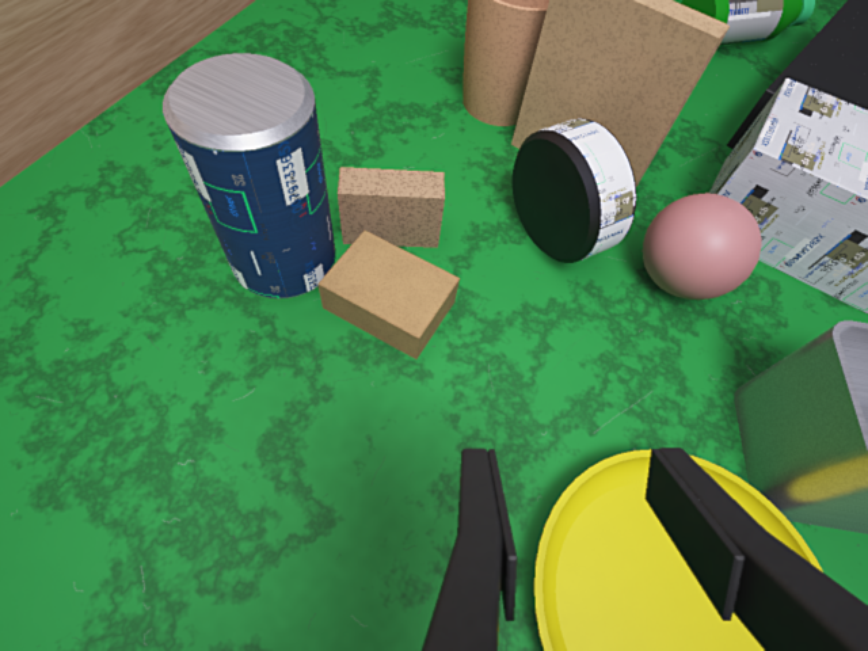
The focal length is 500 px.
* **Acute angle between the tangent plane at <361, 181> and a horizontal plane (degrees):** 0
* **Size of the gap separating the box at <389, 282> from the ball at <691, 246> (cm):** 12.3
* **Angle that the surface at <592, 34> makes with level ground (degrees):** 90
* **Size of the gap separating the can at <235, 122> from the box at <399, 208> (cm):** 0.6
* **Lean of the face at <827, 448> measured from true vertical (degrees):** 0
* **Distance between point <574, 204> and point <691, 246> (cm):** 7.2
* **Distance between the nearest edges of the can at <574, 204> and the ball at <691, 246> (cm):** 1.7
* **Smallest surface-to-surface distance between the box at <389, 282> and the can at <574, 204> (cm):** 7.3
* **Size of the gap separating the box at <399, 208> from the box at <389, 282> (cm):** 1.0
